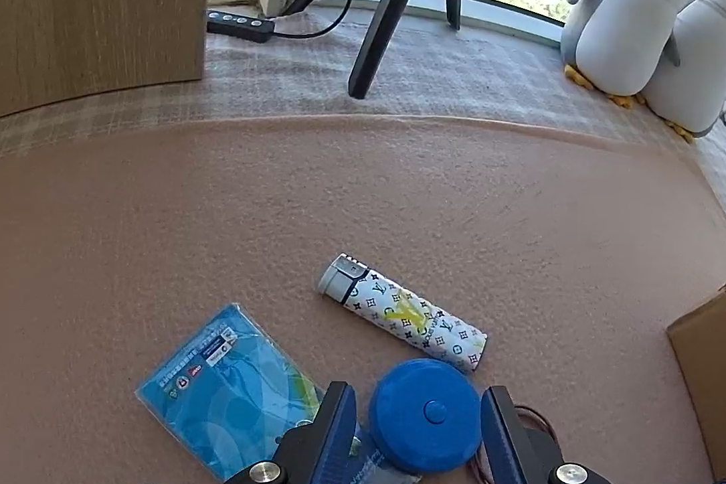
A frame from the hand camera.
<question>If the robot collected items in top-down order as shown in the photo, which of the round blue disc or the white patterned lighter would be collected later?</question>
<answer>The round blue disc.</answer>
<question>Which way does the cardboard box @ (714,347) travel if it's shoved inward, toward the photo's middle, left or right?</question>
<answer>Left.</answer>
